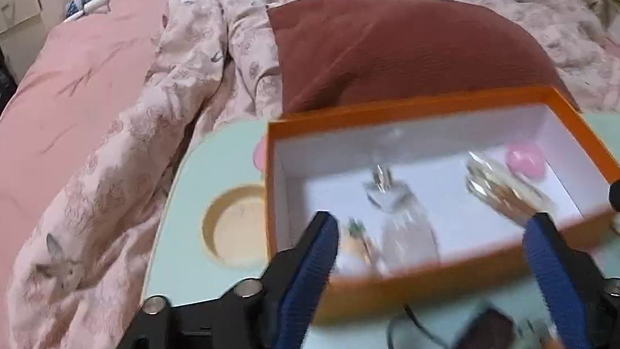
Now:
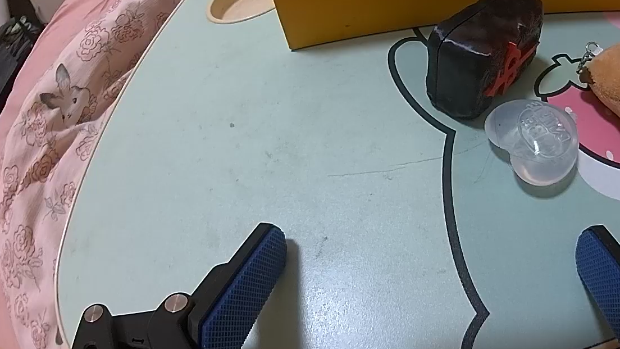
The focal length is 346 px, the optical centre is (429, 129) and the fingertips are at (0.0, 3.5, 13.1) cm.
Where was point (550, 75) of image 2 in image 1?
[514, 346]
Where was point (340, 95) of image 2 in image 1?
out of view
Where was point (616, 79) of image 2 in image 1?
out of view
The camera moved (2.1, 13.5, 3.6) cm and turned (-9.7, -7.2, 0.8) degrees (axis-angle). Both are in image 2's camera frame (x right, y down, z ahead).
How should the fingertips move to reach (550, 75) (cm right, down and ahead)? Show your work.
Match in image 1: (514, 346)
Lens distortion: too large to triangulate
Estimated depth: about 16.5 cm
Right of the camera: about 6.1 cm
Down from the camera: about -2.7 cm
From the fingertips = (right, down, depth) - fingertips = (6.1, -2.7, 16.5) - (0.0, 3.5, 13.1) = (6.1, -6.2, 3.4) cm
Between the fingers? no
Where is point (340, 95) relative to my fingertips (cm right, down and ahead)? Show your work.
Match in image 1: out of view, so can't triangulate
Estimated depth: about 15.6 cm
Right of the camera = (x - centre x) * depth / focal length = (340 - 429) * 15.6 / 346 = -4.0 cm
Down from the camera = (y - centre y) * depth / focal length = (95 - 129) * 15.6 / 346 = -1.5 cm
From the fingertips = (right, down, depth) - fingertips = (-4.0, -1.5, 15.6) - (0.0, 3.5, 13.1) = (-4.0, -5.0, 2.5) cm
Between the fingers? no
